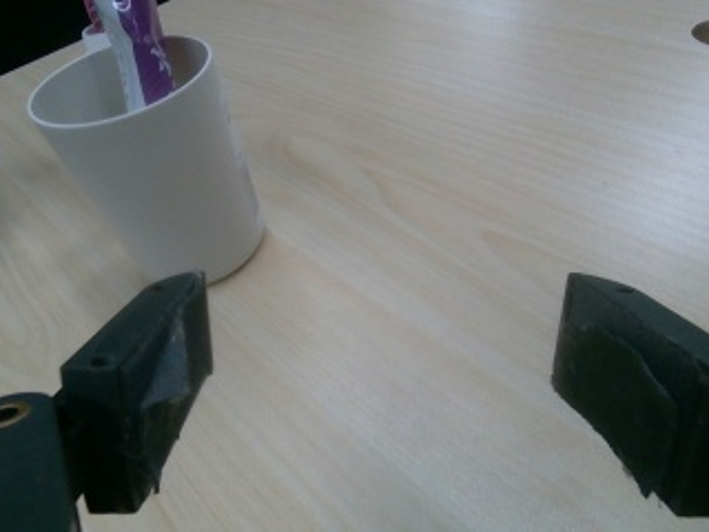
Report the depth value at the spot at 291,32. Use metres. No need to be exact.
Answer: Around 0.45 m.
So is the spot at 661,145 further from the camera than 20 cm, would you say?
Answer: Yes
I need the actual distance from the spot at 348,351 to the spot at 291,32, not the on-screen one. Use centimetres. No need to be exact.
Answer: Estimated: 35 cm.
